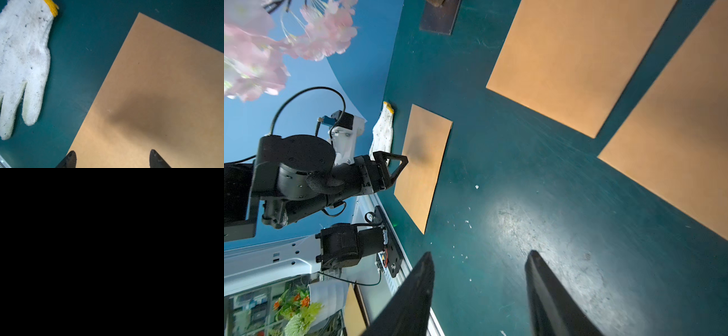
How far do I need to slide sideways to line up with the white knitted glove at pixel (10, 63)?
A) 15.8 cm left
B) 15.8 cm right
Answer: A) 15.8 cm left
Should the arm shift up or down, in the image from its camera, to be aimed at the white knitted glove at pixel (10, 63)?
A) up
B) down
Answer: A) up
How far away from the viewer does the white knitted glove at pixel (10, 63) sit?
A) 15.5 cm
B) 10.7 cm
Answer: A) 15.5 cm
